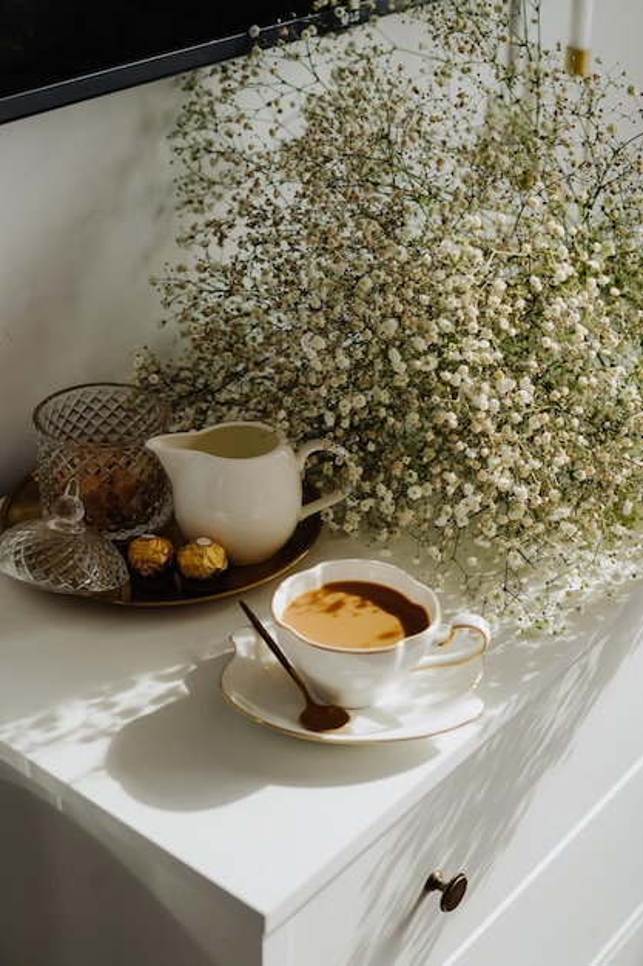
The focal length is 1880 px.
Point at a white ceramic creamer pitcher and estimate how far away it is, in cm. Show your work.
Location: (241, 485)
Edge pixels: (145, 445), (336, 502)
Apparent size = √((336 - 145)² + (502 - 445)²) = 199 px
Real size ≈ 12.9 cm
Distance = focal length · real size / apparent size = 1880 · 12.9 / 199 = 121.9 cm
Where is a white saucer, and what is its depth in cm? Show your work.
Location: (364, 726)
Edge pixels: (219, 685), (481, 710)
Apparent size = √((481 - 219)² + (710 - 685)²) = 263 px
Real size ≈ 15.6 cm
Distance = focal length · real size / apparent size = 1880 · 15.6 / 263 = 111.5 cm
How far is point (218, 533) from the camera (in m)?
1.222
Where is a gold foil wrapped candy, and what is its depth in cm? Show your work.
Location: (151, 560)
Edge pixels: (150, 534), (153, 585)
Apparent size = √((153 - 150)² + (585 - 534)²) = 51 px
Real size ≈ 3.3 cm
Distance = focal length · real size / apparent size = 1880 · 3.3 / 51 = 121.6 cm
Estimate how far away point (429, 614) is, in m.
1.116
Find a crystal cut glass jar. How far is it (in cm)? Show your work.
Location: (105, 455)
Edge pixels: (68, 389), (145, 531)
Apparent size = √((145 - 68)² + (531 - 389)²) = 162 px
Real size ≈ 10.8 cm
Distance = focal length · real size / apparent size = 1880 · 10.8 / 162 = 125.3 cm
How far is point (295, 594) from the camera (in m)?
1.134
